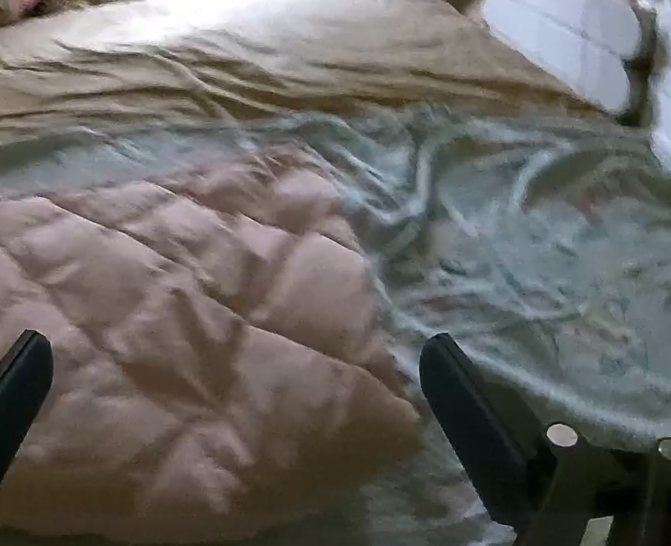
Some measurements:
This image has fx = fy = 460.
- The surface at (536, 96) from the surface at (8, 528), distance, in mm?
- Roughly 830 millimeters.
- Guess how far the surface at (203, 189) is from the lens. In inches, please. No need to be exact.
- It's 14 inches away.
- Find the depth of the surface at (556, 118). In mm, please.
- Its depth is about 598 millimeters.
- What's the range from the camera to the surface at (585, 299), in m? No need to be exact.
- I'd estimate 0.36 meters.
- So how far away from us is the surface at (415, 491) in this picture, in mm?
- Roughly 254 millimeters.
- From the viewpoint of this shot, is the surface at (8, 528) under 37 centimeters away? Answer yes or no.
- yes
